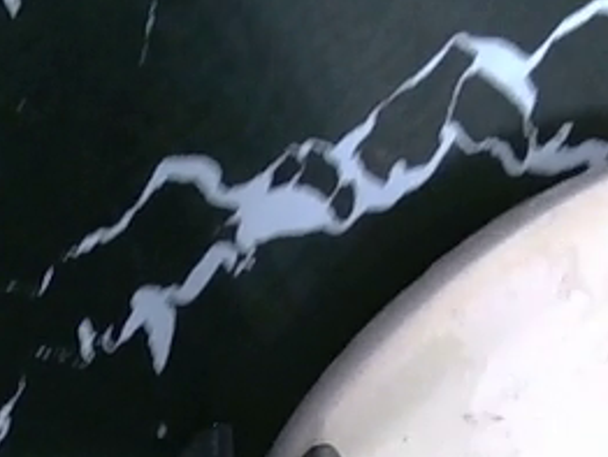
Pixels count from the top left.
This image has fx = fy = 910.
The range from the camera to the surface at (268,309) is 14.8 centimetres.
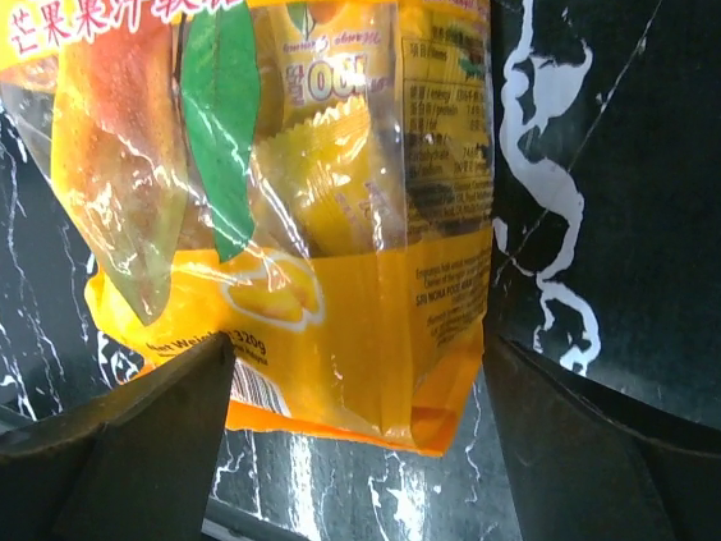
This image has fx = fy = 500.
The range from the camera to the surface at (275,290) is 12.3 centimetres.
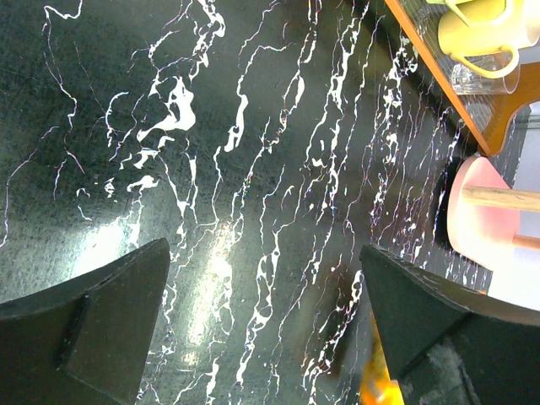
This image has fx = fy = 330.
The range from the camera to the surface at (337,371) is 43.5 centimetres.
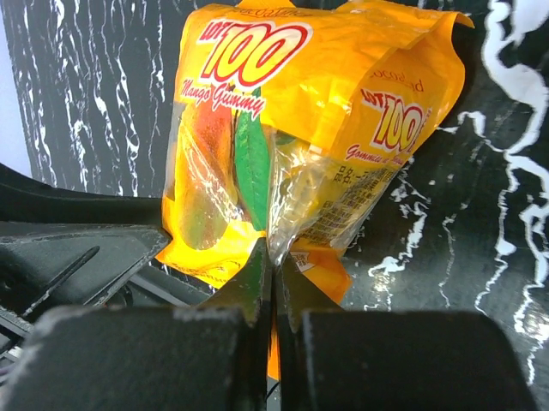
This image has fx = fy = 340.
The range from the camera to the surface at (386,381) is 3.0 centimetres.
